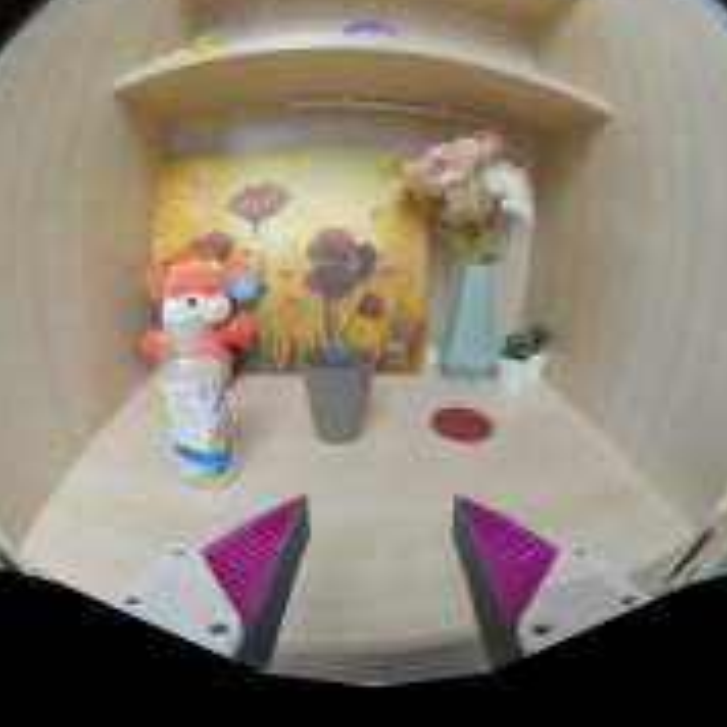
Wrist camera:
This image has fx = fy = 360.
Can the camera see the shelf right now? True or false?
true

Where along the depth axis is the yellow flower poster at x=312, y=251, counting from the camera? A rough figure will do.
57 cm

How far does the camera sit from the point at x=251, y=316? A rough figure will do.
58 cm

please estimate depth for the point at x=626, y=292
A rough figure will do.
39 cm

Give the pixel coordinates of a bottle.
x=198, y=414

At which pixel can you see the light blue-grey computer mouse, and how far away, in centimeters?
I can't spot any light blue-grey computer mouse.

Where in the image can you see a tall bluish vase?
x=471, y=312

